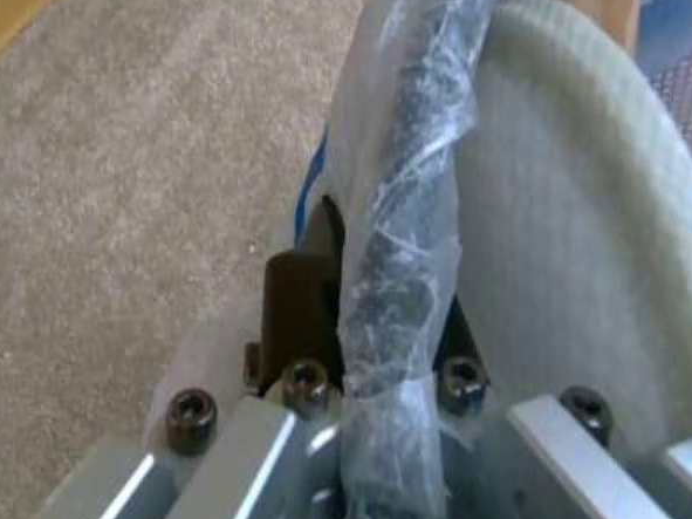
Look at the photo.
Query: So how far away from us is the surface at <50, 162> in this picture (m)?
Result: 0.411 meters
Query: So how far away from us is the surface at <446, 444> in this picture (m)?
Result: 0.105 meters
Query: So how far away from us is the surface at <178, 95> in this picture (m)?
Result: 0.472 meters
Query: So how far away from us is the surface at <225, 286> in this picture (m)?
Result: 0.418 meters
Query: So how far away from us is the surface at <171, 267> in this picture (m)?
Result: 0.410 meters
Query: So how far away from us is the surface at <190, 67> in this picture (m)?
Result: 0.489 meters
